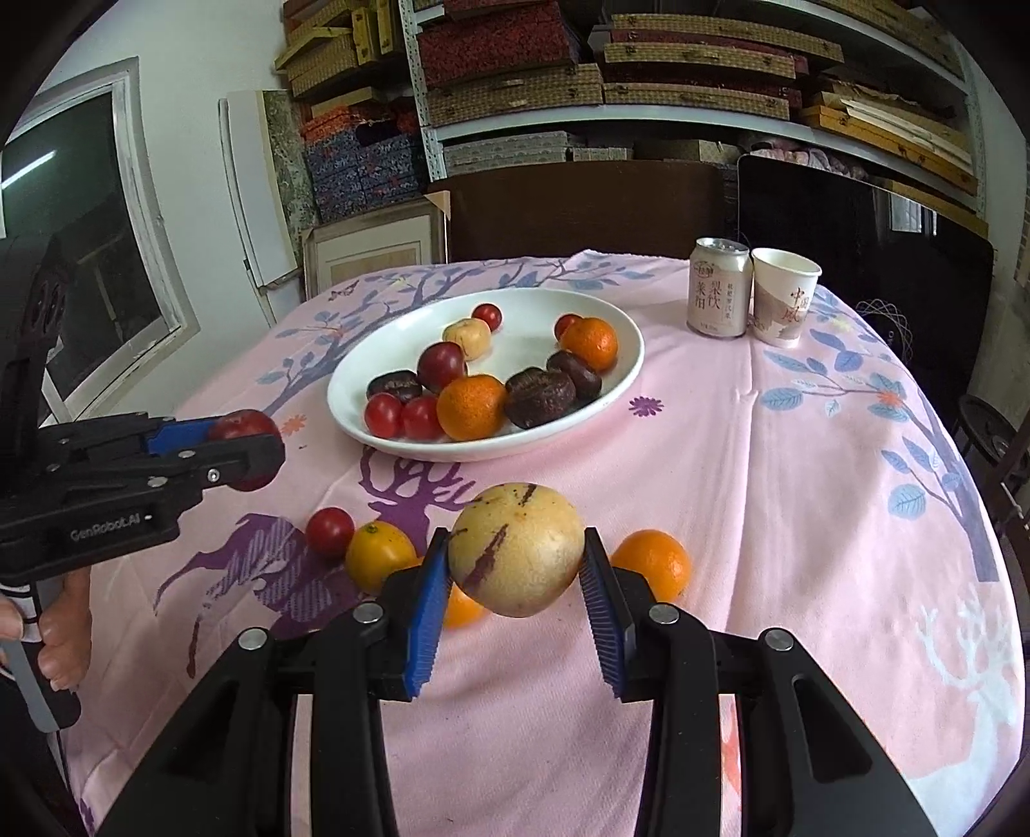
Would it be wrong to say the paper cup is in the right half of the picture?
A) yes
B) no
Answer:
B) no
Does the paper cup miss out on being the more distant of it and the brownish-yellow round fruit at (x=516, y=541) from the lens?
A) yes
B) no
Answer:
B) no
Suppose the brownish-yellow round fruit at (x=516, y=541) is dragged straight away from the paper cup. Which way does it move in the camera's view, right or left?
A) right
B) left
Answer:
B) left
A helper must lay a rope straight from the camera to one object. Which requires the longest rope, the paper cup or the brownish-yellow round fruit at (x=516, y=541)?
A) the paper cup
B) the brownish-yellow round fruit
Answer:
A) the paper cup
